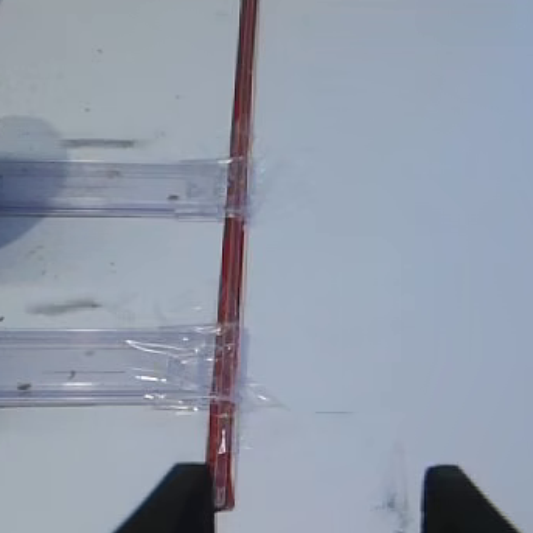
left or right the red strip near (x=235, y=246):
left
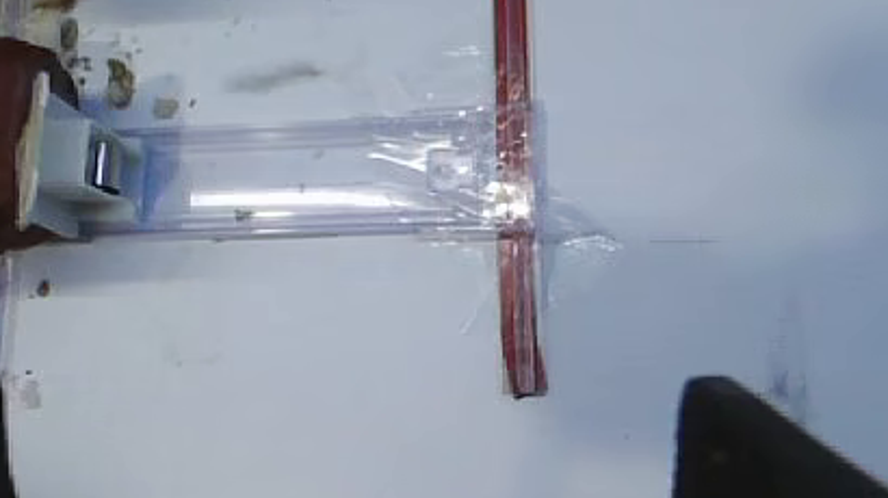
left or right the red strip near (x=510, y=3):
right
